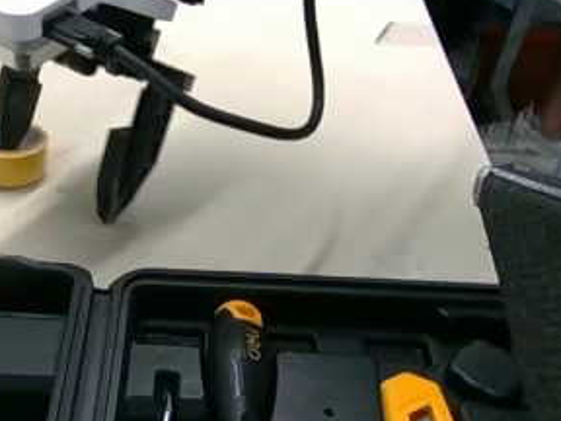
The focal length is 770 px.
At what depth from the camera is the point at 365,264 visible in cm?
38.8

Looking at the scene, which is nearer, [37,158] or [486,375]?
[486,375]

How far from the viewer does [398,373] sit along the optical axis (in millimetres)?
302

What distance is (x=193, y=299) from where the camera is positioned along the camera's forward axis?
0.31 meters

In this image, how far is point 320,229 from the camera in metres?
0.41

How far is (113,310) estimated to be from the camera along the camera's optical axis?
294mm

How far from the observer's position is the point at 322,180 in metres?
0.45

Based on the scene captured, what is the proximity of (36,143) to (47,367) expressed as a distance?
17.4cm

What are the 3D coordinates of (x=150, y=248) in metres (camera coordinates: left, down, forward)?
(0.065, 0.019, 0.378)

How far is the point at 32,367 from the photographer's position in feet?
0.88

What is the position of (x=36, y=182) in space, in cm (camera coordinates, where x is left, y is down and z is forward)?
(13.7, -1.6, 41.5)

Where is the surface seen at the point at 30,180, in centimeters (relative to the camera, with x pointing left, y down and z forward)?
(13.8, -1.7, 40.8)

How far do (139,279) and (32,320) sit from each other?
0.151 ft

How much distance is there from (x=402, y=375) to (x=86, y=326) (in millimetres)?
122

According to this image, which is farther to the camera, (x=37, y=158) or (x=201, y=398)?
(x=37, y=158)

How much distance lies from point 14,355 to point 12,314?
0.03 metres

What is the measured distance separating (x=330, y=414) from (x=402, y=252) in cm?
13.9

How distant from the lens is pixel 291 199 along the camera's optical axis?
42.8 centimetres

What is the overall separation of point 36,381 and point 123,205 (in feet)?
0.43

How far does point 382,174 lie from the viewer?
0.46 metres
